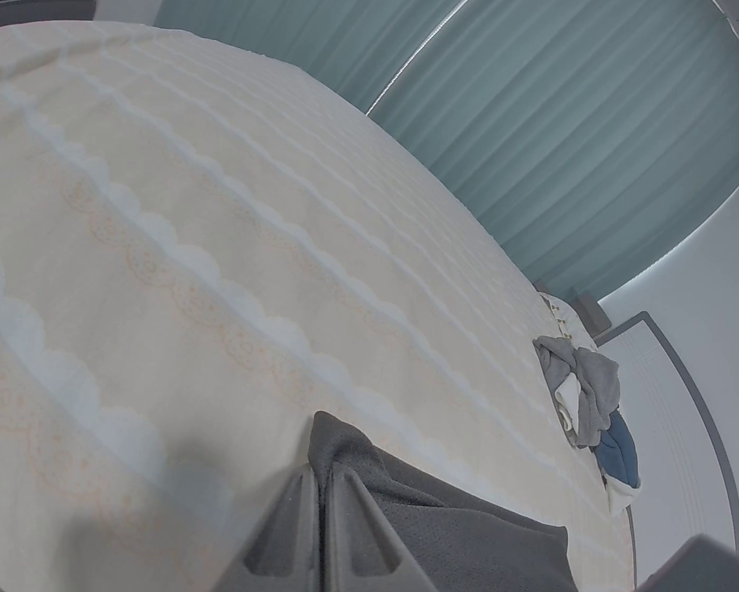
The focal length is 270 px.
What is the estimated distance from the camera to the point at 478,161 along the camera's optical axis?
1291 mm

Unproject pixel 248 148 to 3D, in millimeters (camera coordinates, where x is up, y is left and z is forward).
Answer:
(135, 101, 213)

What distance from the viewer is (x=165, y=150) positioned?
0.141 meters

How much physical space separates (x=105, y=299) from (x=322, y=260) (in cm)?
12.9

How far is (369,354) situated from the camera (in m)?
0.158

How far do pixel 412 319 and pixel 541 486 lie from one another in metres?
0.232

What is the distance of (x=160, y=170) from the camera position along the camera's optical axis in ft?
0.422

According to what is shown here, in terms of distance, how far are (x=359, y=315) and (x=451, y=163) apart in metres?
1.402

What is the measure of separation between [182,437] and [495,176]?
1573 mm

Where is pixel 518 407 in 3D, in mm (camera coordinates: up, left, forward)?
(-120, -173, 279)

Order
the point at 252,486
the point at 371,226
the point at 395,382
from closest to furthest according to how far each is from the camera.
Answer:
the point at 252,486 < the point at 395,382 < the point at 371,226

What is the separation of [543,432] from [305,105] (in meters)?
0.652

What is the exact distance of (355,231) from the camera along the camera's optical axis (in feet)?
0.791

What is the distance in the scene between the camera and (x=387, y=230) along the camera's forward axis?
0.966 feet

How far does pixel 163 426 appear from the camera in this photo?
0.065 m

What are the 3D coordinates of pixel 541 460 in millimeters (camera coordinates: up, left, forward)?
(-176, -204, 255)

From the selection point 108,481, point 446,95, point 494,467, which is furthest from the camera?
point 446,95

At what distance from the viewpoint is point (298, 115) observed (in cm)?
37.8

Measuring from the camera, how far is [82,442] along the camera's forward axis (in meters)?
0.044

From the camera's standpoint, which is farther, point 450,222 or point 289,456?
point 450,222

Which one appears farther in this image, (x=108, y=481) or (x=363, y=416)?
(x=363, y=416)

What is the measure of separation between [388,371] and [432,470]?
6.4 centimetres
